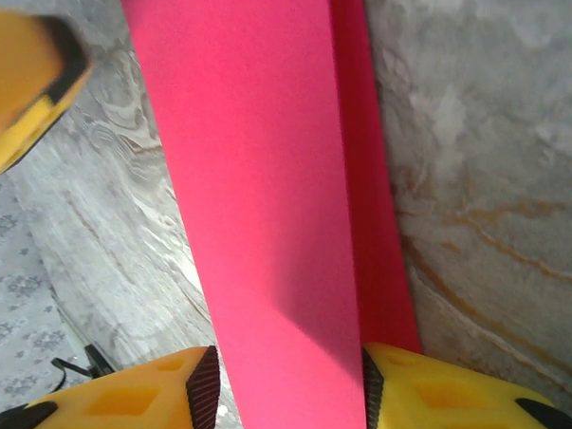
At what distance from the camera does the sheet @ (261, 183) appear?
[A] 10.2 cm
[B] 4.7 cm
A
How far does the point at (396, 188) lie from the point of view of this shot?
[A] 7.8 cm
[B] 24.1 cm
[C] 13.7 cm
A
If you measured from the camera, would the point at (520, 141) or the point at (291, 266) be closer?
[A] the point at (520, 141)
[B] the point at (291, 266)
A
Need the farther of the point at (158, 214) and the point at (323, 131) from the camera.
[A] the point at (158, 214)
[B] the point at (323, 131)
A
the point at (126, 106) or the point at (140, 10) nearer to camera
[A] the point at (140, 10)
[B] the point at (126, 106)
A
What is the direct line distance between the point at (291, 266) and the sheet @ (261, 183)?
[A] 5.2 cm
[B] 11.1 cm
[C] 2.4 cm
C
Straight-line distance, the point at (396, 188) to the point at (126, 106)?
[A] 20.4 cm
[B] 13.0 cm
B
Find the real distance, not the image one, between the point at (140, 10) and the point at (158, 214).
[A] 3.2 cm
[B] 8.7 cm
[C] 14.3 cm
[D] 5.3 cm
B
